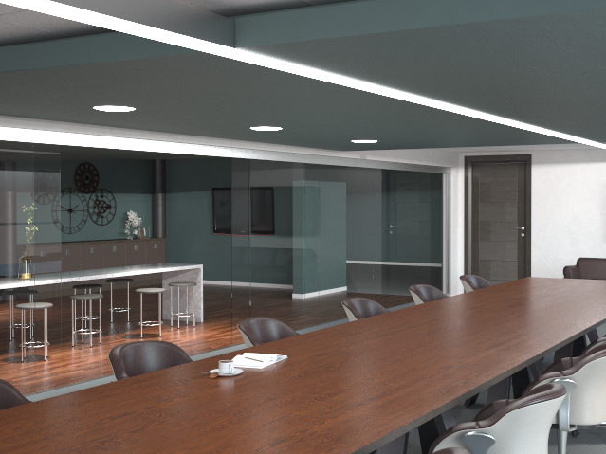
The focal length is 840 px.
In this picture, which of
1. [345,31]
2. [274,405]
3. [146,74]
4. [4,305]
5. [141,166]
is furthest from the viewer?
[141,166]

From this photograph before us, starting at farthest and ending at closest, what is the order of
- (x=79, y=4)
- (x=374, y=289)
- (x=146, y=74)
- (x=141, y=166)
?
(x=141, y=166)
(x=374, y=289)
(x=146, y=74)
(x=79, y=4)

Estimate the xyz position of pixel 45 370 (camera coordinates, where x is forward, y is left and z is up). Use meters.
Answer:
(6.27, 1.85, -1.03)

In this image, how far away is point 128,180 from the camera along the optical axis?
1509 centimetres

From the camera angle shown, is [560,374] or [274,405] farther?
[560,374]

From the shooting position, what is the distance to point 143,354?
4.26 m

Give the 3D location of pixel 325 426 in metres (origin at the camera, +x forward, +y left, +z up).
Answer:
(2.83, -0.08, -0.67)

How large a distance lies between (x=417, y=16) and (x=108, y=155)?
8.45 m

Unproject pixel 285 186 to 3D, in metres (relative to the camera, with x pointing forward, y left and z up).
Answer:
(8.79, 0.17, 0.42)

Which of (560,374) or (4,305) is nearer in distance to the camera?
(560,374)

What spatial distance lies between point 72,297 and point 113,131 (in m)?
2.62

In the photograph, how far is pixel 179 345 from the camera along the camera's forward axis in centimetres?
870

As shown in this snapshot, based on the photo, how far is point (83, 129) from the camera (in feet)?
21.0

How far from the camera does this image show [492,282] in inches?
483

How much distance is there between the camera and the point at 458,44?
3.02 m

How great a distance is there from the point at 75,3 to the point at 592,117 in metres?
3.98

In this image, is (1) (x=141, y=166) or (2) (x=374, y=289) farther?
(1) (x=141, y=166)

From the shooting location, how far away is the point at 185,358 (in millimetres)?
4263

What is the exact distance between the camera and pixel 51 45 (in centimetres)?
370

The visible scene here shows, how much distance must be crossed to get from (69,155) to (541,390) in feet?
28.2

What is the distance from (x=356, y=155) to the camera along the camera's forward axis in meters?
9.84

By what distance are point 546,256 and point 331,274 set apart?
151 inches

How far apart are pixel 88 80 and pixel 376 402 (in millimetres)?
2071
